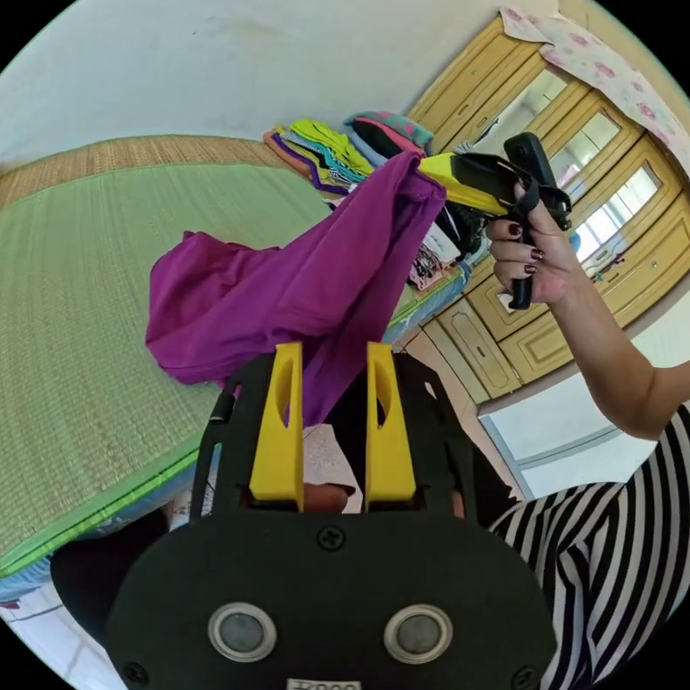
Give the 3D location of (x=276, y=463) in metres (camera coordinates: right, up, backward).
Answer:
(-0.021, -0.036, -0.067)

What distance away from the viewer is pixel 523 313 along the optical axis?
135.8cm

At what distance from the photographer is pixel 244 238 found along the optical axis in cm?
53.1

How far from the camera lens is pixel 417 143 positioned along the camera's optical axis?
1.05m

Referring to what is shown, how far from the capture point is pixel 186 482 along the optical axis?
257mm

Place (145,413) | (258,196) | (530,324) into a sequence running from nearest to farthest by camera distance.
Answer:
1. (145,413)
2. (258,196)
3. (530,324)

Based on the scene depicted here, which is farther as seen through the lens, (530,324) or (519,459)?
(519,459)

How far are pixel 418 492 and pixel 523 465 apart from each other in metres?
2.47

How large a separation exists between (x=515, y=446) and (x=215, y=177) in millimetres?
2532

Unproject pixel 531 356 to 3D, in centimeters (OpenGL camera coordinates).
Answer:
(128.5, -6.5, -141.7)

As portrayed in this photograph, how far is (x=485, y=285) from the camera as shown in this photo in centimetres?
145.6

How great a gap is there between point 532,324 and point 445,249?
1083 mm

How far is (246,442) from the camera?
7.1 centimetres

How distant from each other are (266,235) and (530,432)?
2.15 meters

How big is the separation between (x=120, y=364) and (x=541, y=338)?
1949mm

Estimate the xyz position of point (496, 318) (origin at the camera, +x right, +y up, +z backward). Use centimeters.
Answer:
(101.9, 18.8, -147.8)

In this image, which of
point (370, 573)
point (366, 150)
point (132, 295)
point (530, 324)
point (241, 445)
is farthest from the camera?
point (530, 324)

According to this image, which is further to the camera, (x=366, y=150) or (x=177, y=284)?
(x=366, y=150)

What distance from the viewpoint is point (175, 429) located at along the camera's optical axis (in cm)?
26.4

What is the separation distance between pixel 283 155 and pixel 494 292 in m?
1.45

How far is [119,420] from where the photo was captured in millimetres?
229

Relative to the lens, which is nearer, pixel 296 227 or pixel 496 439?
pixel 296 227

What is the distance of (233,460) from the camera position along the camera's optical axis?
0.07 meters
